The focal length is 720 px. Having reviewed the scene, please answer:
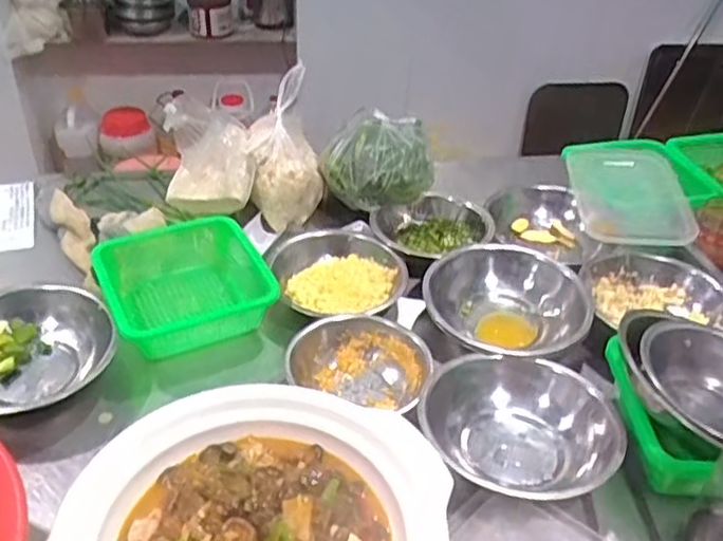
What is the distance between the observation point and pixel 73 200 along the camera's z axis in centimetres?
102.4

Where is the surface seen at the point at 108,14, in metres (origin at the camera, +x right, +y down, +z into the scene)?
(-0.741, -0.750, 2.099)

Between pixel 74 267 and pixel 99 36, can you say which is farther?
pixel 99 36

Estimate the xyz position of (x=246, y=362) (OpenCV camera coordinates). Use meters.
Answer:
(-0.126, 0.101, 0.785)

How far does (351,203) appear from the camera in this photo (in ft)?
3.23

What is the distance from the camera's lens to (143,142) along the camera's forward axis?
2.20 meters

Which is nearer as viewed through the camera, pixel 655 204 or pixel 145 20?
pixel 655 204

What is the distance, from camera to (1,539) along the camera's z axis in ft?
1.71

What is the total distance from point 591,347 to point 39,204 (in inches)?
29.98

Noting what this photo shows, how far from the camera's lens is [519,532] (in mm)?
621

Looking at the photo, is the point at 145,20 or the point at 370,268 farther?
the point at 145,20

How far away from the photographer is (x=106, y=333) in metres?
0.77

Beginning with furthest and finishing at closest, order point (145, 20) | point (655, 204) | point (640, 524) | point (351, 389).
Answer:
point (145, 20)
point (655, 204)
point (351, 389)
point (640, 524)

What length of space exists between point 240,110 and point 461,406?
1519mm

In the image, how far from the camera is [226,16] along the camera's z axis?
84.58 inches

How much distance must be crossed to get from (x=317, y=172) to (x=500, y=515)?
0.53 meters

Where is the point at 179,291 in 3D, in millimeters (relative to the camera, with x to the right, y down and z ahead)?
(-217, 25, 855)

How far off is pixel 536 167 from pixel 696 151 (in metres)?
0.24

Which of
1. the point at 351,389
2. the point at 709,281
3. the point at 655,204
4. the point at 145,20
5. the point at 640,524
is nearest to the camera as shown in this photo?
the point at 640,524

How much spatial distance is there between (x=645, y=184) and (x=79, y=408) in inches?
31.37

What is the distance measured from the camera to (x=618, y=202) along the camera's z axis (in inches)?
38.55

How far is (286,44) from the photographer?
6.885 ft

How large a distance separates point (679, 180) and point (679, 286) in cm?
22.9
